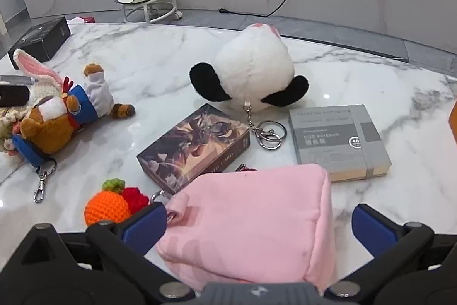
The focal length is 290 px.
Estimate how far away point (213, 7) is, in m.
1.42
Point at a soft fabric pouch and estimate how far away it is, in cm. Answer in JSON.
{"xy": [258, 217], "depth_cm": 16.9}
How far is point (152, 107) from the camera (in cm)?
31.2
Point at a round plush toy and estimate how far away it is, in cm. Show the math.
Position in the image: (254, 70)
Endpoints: (211, 101), (289, 53)
Apparent size = √((289 − 211)² + (101 − 53)²) = 92 px
Actual size ≈ 9.0 cm
Distance = focal length × actual size / apparent size = 290 × 9.0 / 92 = 28.4 cm
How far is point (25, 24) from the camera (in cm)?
172.0
